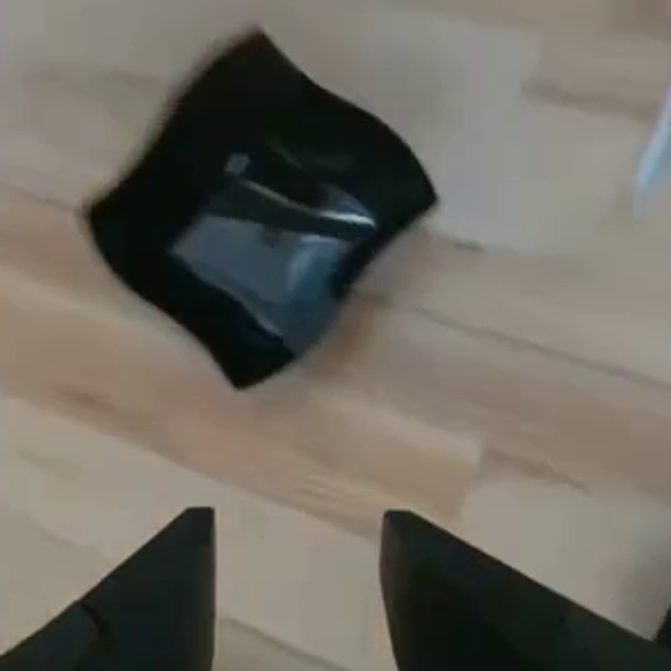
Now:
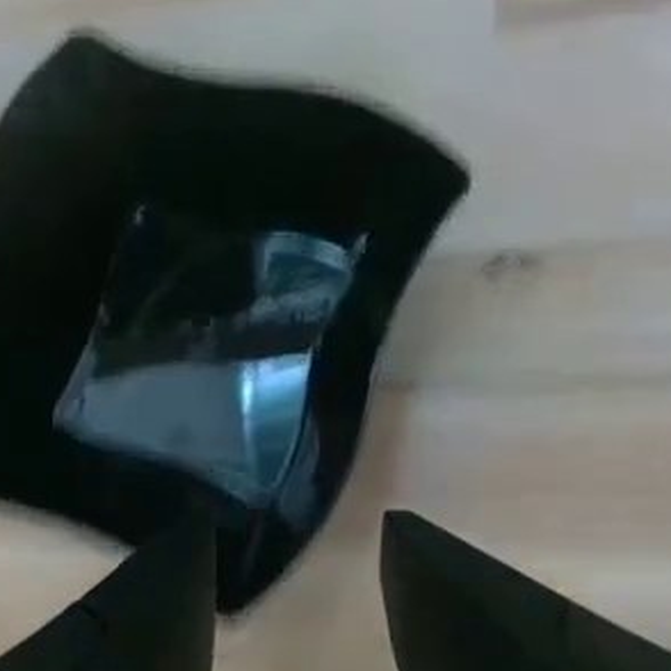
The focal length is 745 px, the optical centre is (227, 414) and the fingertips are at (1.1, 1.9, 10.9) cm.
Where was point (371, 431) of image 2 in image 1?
[344, 319]
